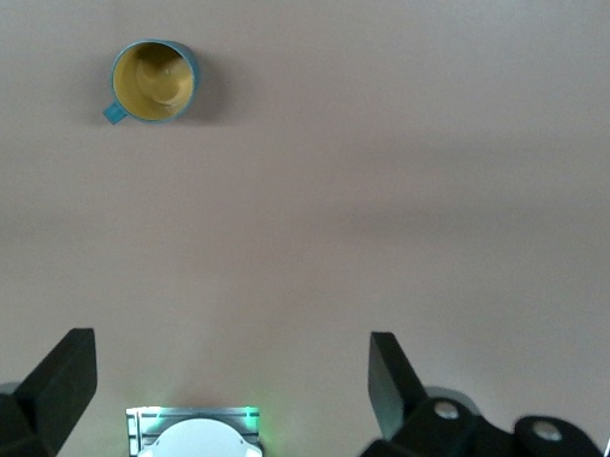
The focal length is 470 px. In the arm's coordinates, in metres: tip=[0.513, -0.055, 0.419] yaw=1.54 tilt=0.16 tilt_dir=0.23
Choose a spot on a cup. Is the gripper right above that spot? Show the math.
Cup: at (157, 73)
Going straight down, the gripper lands at: (241, 130)
Gap right in the image ≈ -0.097 m
Gap up in the image ≈ 0.069 m
Image right, in the arm's axes = (cos(yaw), sin(yaw)) = (cos(1.54), sin(1.54)) = (0.031, 1.000)
Image up, in the arm's axes = (-sin(yaw), cos(yaw)) = (-1.000, 0.031)
Move = gap right · image right + gap up · image up = -0.097 · (0.031, 1.000) + 0.069 · (-1.000, 0.031) = (-0.072, -0.095) m
New position = tip + move = (0.513, -0.055) + (-0.072, -0.095) = (0.441, -0.150) m
Distance to move = √((-0.072)² + (-0.095)²) = 0.119 m
Lined up (within 0.02 m)? 0.119 ≥ 0.02, so no
